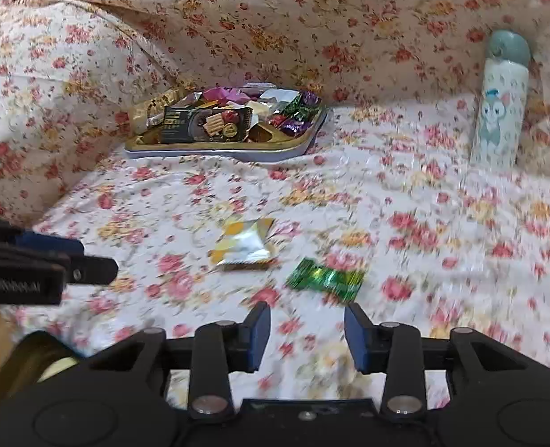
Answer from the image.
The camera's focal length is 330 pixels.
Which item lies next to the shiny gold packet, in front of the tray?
A small green wrapped item lies next to the gold packet.
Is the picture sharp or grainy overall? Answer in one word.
Grainy
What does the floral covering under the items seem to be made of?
It seems to be made of fabric.
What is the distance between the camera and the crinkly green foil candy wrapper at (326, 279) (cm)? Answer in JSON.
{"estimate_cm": 26.7}
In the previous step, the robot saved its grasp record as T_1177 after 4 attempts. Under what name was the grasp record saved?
T_1177
